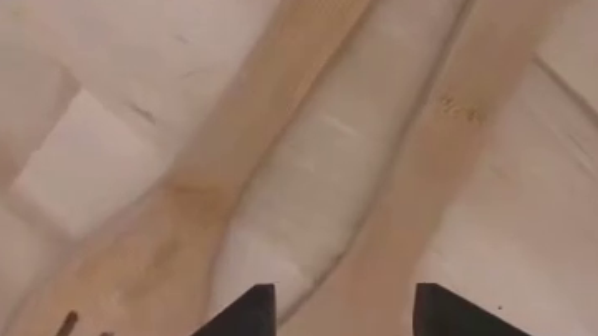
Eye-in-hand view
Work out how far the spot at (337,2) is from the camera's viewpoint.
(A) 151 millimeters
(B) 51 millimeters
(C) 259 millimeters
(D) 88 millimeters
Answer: A
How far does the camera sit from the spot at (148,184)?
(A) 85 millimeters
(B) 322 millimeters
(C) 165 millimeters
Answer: C
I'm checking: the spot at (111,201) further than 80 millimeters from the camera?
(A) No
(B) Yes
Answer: B
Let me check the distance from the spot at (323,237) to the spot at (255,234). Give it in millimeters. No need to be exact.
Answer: 21 millimeters.
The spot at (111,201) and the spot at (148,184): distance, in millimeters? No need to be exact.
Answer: 13 millimeters.
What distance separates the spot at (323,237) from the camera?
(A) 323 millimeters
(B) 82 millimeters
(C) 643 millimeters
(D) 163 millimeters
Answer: D
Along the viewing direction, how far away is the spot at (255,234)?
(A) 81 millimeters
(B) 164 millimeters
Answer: B
